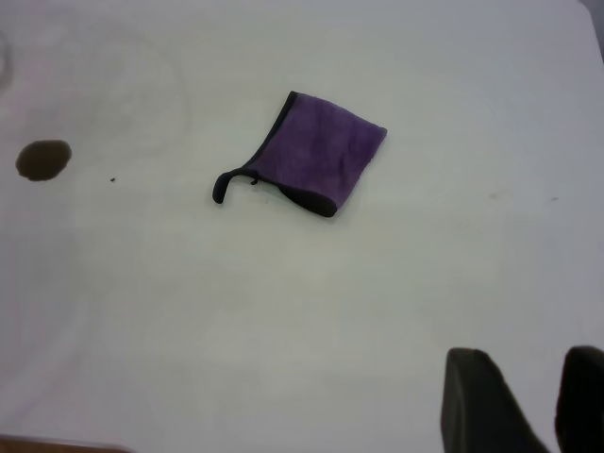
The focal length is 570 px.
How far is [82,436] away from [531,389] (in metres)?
0.36

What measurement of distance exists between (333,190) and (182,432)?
0.838 ft

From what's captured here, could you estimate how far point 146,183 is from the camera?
0.56 meters

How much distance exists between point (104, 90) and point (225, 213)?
20.3cm

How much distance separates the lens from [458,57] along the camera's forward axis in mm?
653

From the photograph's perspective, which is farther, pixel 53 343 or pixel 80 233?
pixel 80 233

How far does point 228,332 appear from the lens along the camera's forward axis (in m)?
0.49

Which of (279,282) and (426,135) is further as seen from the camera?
(426,135)

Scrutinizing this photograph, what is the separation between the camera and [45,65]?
62.8 cm

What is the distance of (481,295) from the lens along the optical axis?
51.0cm

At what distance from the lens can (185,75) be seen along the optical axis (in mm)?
628

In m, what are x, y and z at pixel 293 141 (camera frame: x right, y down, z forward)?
(-0.003, -0.092, 0.583)

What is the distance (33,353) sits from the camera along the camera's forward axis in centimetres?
47.4

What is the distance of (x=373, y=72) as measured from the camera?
0.64 m

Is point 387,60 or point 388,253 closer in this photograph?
point 388,253

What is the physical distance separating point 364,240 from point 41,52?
41.4 centimetres

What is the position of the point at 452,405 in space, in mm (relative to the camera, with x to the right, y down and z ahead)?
(30, 34, 113)

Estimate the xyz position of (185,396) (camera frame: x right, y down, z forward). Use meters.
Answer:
(-0.089, 0.132, 0.460)

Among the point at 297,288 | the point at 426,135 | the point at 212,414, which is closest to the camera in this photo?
the point at 212,414

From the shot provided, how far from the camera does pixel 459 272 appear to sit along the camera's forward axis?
521 mm

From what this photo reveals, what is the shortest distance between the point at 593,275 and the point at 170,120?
434 millimetres

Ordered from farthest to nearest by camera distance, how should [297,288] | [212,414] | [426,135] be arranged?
[426,135], [297,288], [212,414]

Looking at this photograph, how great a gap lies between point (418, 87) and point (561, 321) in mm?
285
